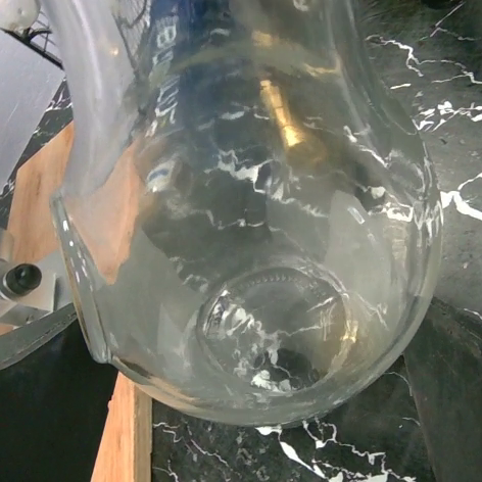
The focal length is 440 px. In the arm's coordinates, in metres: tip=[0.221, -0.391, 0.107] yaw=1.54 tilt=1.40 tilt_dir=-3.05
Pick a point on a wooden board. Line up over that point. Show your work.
Wooden board: at (132, 418)
Going straight down, the gripper lands at: (369, 346)
Error right in the picture ≈ -0.154 m
Error up in the picture ≈ -0.025 m
Picture right, in the arm's axes = (cos(yaw), sin(yaw)) = (cos(1.54), sin(1.54)) = (0.031, 1.000)
Picture up, in the arm's axes = (-sin(yaw), cos(yaw)) = (-1.000, 0.031)
Move = error right × picture right + error up × picture up = -0.154 × (0.031, 1.000) + (-0.025) × (-1.000, 0.031) = (0.020, -0.155) m
Target = tip + move = (0.221, -0.391) + (0.020, -0.155) = (0.241, -0.546) m
Distance to move = √(0.020² + (-0.155)²) = 0.156 m
Lined up before moving (within 0.02 m)? 0.156 ≥ 0.02, so no
